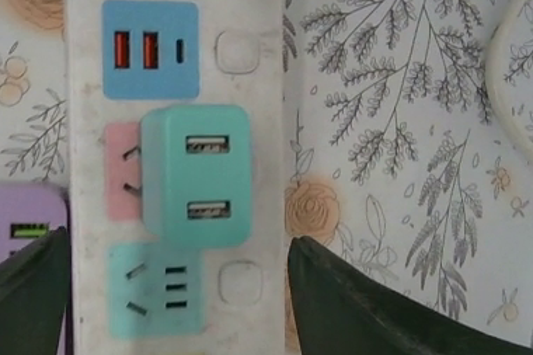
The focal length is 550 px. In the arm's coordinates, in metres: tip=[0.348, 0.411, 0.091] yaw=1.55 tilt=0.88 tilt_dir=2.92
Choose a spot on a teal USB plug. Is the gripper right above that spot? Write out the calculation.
Teal USB plug: pixel (199, 177)
Where the gripper would land: (177, 246)
Offset right in the picture ≈ 0.006 m
Offset up in the picture ≈ 0.019 m
Picture right, in the arm's axes = (cos(yaw), sin(yaw)) = (cos(1.55), sin(1.55)) = (0.021, 1.000)
Picture up, in the arm's axes = (-sin(yaw), cos(yaw)) = (-1.000, 0.021)
Move = offset right * picture right + offset up * picture up = 0.006 * (0.021, 1.000) + 0.019 * (-1.000, 0.021) = (-0.019, 0.006) m
Target = tip + move = (0.348, 0.411) + (-0.019, 0.006) = (0.329, 0.417) m
Distance to move = sqrt((-0.019)^2 + 0.006^2) = 0.01992 m
Lined up (within 0.02 m)? 0.01992 < 0.02, so yes
